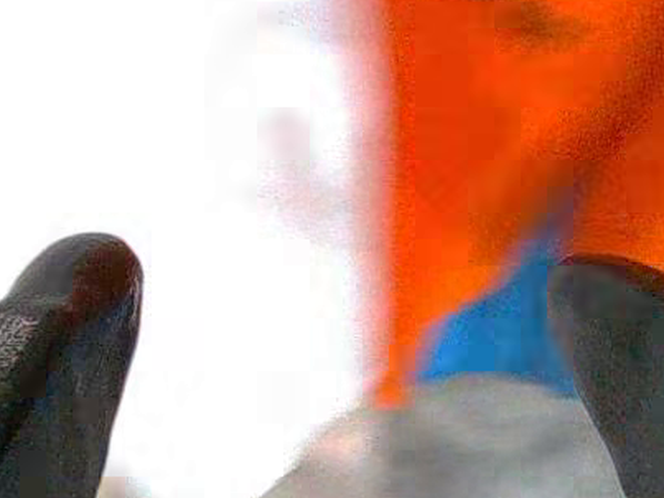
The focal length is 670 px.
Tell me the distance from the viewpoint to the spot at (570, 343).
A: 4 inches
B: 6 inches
A
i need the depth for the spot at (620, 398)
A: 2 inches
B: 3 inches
B
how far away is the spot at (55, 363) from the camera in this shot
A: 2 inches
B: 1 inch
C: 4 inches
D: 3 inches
D
